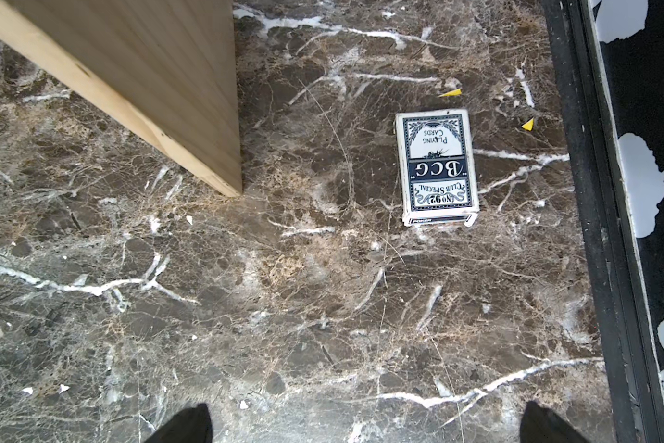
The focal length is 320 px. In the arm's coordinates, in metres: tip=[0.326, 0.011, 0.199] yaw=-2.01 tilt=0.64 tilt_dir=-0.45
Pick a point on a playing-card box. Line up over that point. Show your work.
Playing-card box: at (435, 136)
Spot straight below the gripper: (362, 339)
Gap right in the image ~ 0.064 m
Gap up in the image ~ 0.166 m
Image right, in the arm's axes = (cos(yaw), sin(yaw)) = (cos(-2.01), sin(-2.01)) = (-0.425, -0.905)
Image up, in the arm's axes = (-sin(yaw), cos(yaw)) = (0.905, -0.425)
Move = gap right * image right + gap up * image up = 0.064 * (-0.425, -0.905) + 0.166 * (0.905, -0.425) = (0.123, -0.128) m
Goal = tip + move = (0.326, 0.011) + (0.123, -0.128) = (0.449, -0.117) m
Distance to move = sqrt(0.123**2 + (-0.128)**2) = 0.178 m
Lined up before the move (within 0.02 m)? 0.178 >= 0.02, so no
